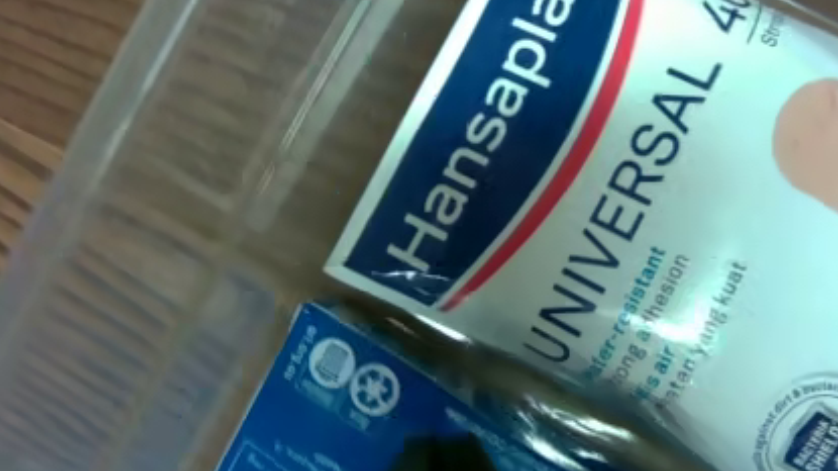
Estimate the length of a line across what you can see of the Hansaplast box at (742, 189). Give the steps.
Actual size ≈ 6.8 cm
Opposite edges: (630, 398), (827, 32)
Size in pixels = √((827 − 630)² + (398 − 32)²) = 416 px
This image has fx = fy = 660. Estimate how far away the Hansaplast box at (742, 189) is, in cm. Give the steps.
Depth = focal length × actual size / size in pixels = 660 × 6.8 / 416 = 10.8 cm
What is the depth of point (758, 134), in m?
0.10
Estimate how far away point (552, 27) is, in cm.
10.8
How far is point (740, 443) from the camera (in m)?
0.10
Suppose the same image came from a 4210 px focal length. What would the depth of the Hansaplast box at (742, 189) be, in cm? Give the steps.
Depth = focal length × actual size / size in pixels = 4210 × 6.8 / 416 = 68.8 cm
